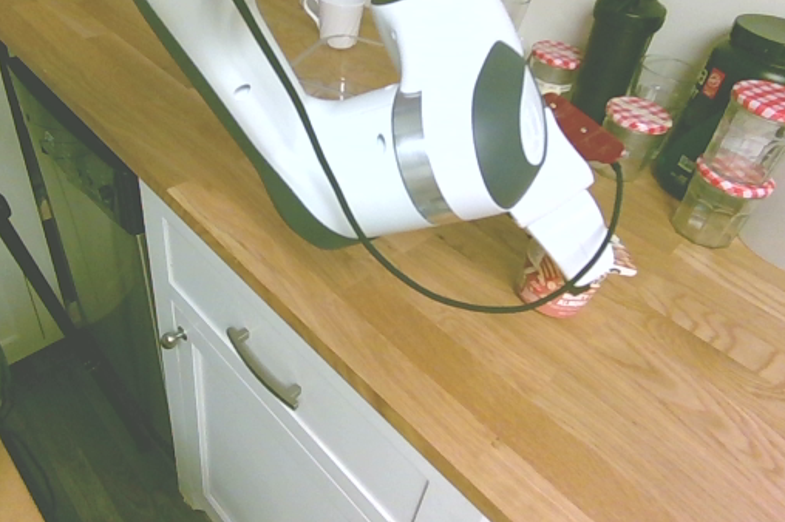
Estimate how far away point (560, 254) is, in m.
0.436
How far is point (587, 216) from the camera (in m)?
0.429
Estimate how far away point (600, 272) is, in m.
0.452
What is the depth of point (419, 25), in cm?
36.5
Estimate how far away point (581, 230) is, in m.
0.431
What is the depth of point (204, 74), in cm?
33.2
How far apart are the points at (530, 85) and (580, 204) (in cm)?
11.1
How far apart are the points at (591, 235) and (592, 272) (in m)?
0.035
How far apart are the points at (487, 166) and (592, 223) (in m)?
0.143
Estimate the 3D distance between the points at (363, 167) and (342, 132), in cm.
2.9
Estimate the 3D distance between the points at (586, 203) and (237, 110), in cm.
25.3
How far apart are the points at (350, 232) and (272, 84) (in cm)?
10.9
